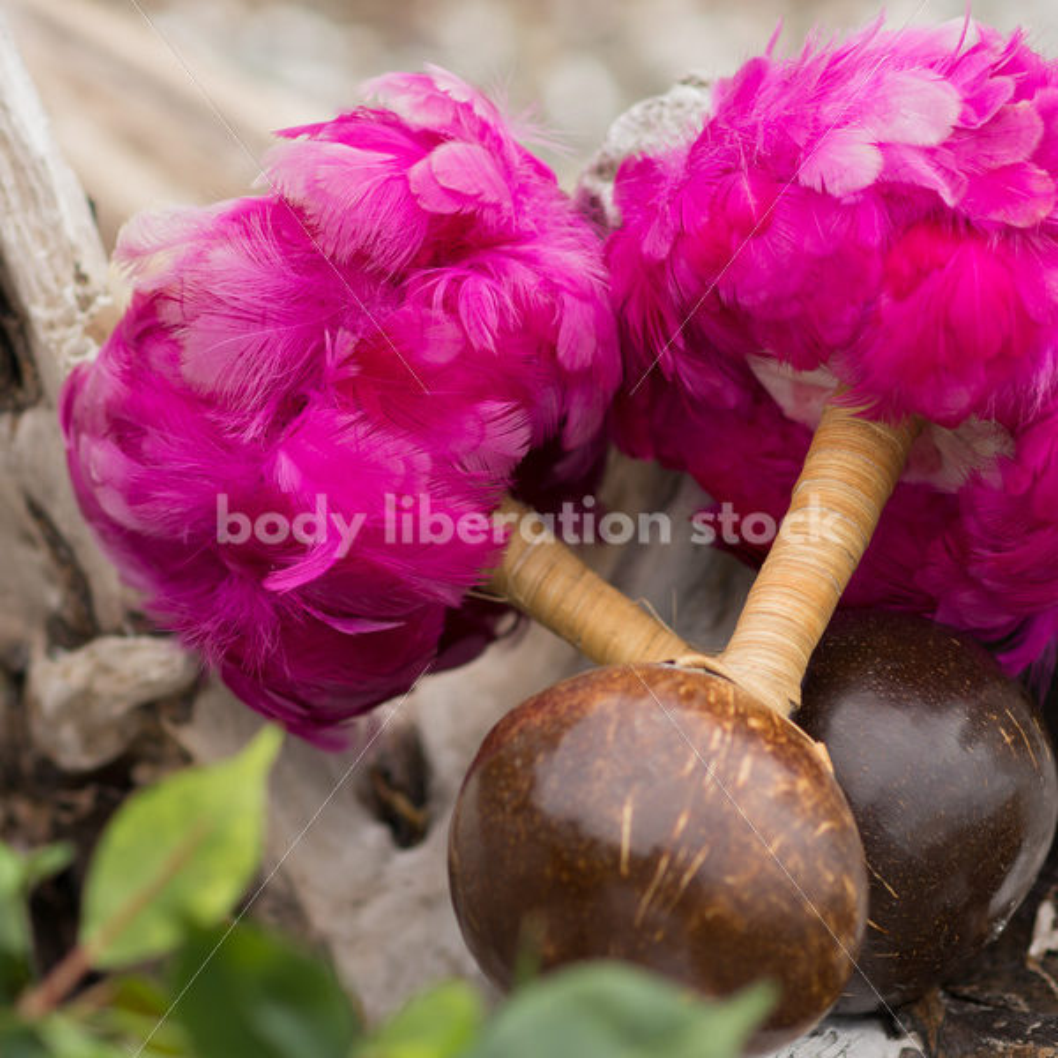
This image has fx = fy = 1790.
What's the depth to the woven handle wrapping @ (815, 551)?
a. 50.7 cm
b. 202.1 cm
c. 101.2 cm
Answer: a. 50.7 cm
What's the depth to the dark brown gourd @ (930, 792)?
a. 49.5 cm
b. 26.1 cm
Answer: a. 49.5 cm
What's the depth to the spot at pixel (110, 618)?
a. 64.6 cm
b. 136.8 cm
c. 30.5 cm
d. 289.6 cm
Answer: a. 64.6 cm
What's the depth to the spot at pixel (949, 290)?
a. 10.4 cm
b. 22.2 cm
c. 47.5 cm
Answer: c. 47.5 cm
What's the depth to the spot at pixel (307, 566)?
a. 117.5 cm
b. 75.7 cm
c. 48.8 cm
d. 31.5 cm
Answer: c. 48.8 cm
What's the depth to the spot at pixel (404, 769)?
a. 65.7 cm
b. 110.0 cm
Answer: a. 65.7 cm
